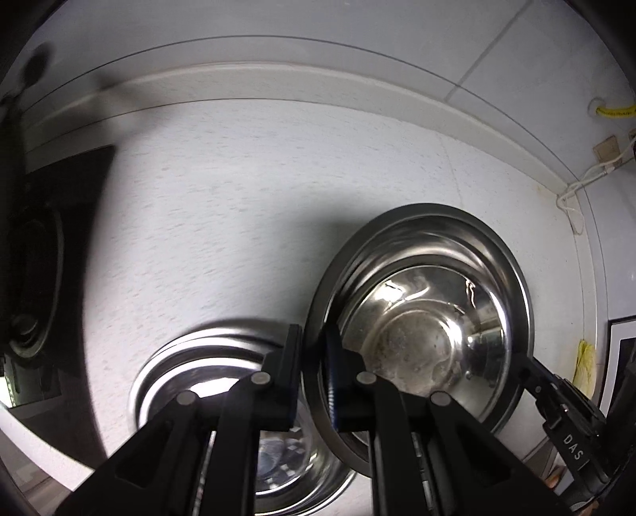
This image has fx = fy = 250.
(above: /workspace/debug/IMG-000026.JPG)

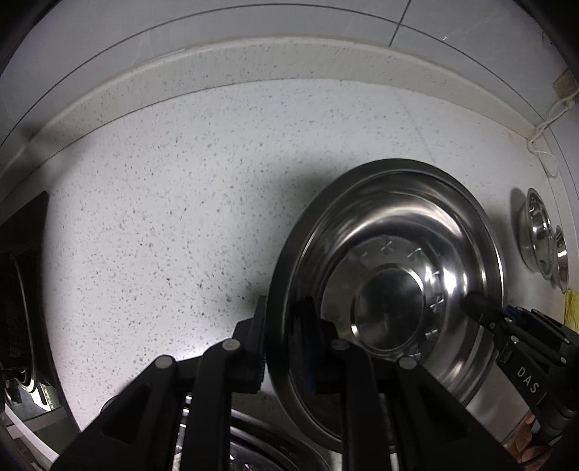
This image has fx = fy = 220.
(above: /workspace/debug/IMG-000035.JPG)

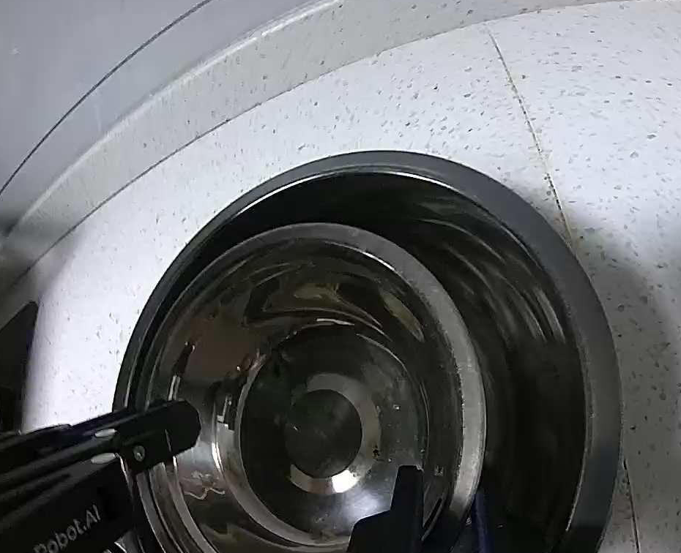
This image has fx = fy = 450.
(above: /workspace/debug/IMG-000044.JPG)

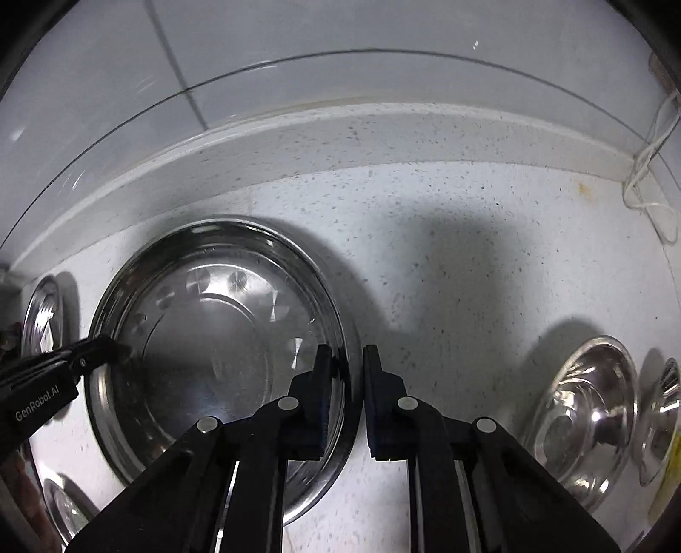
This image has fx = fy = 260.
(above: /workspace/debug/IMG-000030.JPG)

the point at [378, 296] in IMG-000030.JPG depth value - 6.0 in
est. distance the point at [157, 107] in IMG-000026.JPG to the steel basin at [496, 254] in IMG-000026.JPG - 14.6 in
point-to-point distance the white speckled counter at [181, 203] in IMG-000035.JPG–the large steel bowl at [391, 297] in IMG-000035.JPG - 6.5 in
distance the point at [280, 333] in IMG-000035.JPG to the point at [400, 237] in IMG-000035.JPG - 4.0 in
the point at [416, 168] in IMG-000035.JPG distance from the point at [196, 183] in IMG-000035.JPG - 5.9 in
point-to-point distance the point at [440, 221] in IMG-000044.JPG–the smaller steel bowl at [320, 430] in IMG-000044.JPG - 3.6 in
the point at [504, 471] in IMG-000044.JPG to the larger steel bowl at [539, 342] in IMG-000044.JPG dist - 1.6 in
